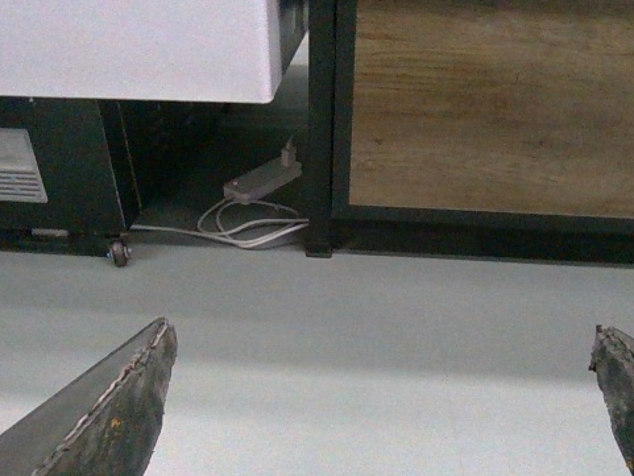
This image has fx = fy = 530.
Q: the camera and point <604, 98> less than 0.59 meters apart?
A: Nope.
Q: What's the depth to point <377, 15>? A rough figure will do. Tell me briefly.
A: Point <377, 15> lies at roughly 0.79 meters from the camera.
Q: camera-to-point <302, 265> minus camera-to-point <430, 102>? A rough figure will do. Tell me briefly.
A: Depth-wise, point <302, 265> exceeds point <430, 102> by 0.19 meters.
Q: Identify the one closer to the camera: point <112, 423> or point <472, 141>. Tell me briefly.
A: Of point <112, 423> and point <472, 141>, nearest the camera position is point <112, 423>.
